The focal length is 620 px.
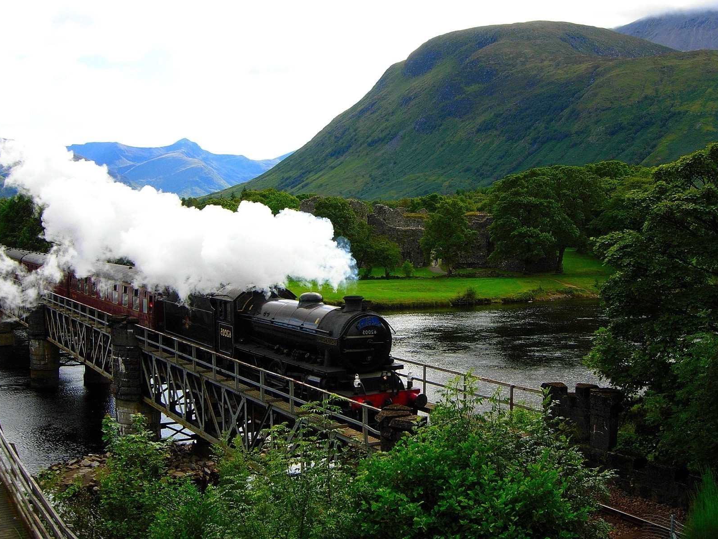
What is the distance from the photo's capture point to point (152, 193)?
2901cm

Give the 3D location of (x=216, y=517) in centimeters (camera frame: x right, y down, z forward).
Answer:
(-229, 399, 997)

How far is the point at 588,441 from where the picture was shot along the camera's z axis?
50.9 ft

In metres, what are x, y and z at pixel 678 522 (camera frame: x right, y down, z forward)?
(6.38, 5.05, 12.36)

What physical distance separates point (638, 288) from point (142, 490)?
13701 mm

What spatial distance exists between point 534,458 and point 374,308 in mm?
49923

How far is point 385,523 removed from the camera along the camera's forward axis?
825 cm

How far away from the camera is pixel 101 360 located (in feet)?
104

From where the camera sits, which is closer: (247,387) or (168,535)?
(168,535)

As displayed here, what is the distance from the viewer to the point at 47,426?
101 ft

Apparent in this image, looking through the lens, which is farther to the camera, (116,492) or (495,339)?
(495,339)

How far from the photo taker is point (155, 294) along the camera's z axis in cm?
2620

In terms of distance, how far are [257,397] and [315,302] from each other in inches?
131

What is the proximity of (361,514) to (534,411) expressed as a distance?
3334 mm

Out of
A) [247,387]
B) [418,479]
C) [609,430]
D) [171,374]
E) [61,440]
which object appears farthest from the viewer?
[61,440]

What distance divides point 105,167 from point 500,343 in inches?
1101

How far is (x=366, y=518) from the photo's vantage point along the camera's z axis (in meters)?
8.39

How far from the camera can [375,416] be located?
13.3m

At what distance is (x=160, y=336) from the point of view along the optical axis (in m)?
24.4

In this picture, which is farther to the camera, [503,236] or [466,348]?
[503,236]

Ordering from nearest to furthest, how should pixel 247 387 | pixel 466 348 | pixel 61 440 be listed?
pixel 247 387 → pixel 61 440 → pixel 466 348

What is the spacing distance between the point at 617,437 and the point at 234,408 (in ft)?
41.5

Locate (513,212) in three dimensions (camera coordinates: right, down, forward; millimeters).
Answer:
(19081, -6997, 76347)
